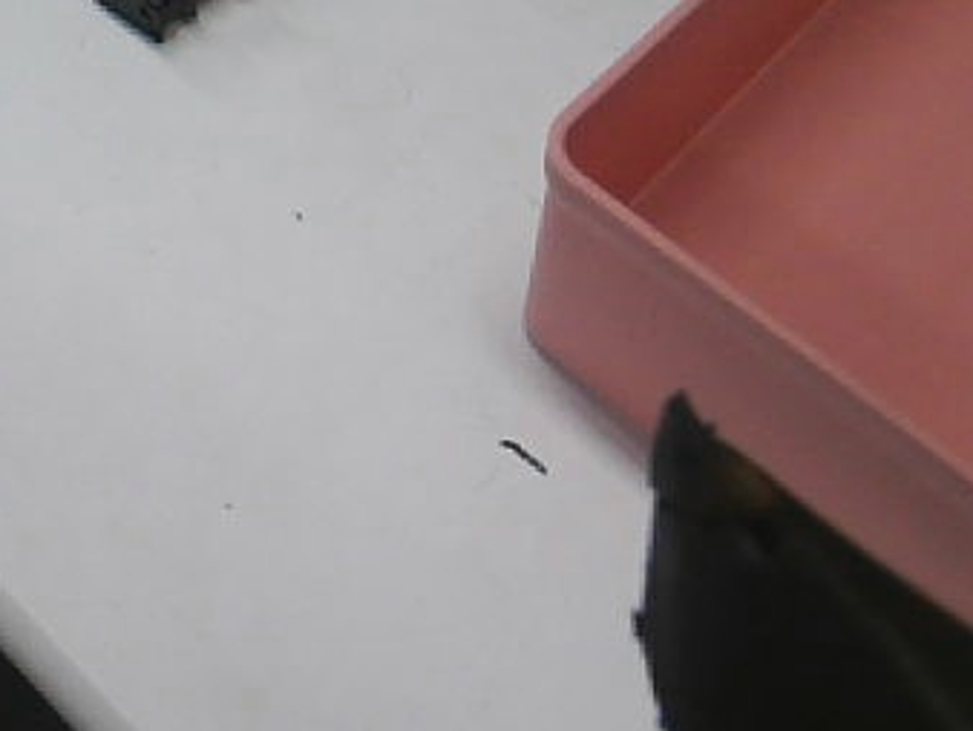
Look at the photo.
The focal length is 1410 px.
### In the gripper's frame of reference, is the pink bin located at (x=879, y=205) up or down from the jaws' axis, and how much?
down 99 mm

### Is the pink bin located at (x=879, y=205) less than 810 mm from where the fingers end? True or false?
true

